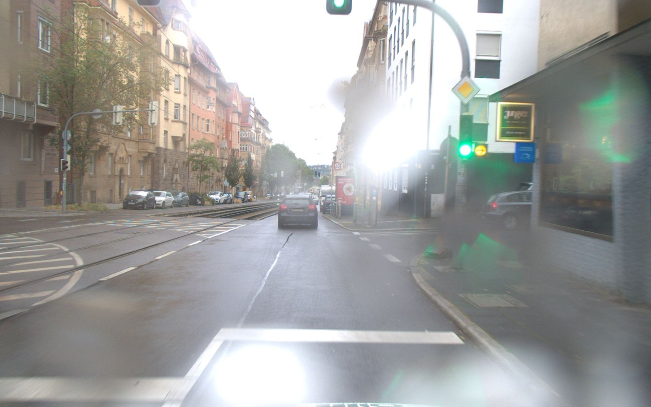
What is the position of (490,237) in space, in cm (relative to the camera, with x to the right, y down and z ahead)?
(528, 117, 1811)

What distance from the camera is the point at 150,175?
189 feet

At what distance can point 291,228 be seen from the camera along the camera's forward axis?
75.4 feet

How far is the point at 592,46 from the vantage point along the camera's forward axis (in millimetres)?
7733

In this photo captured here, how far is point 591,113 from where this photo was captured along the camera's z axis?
9361 mm

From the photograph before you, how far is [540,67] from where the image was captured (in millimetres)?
11600

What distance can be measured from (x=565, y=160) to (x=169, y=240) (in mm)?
11434

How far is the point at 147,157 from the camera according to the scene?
56256mm

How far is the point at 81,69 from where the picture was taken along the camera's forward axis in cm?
2959

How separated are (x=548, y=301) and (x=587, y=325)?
1.40m

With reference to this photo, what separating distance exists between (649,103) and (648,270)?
219 cm

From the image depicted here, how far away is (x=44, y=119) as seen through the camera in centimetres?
3394

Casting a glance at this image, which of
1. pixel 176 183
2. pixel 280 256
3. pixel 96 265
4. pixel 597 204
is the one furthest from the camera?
pixel 176 183

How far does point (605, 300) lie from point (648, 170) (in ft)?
6.00

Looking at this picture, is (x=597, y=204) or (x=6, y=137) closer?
(x=597, y=204)

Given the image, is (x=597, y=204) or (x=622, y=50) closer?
(x=622, y=50)

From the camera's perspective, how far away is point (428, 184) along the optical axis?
87.7 ft

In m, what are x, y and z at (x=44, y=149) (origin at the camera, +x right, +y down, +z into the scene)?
(-18.77, -3.20, 35.87)

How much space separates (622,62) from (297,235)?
43.6 ft

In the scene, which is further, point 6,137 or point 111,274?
point 6,137

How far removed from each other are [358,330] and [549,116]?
712 cm

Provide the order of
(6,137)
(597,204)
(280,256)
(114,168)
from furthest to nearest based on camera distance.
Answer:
(114,168)
(6,137)
(280,256)
(597,204)

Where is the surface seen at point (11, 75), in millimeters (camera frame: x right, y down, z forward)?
(-17476, -6528, 29947)
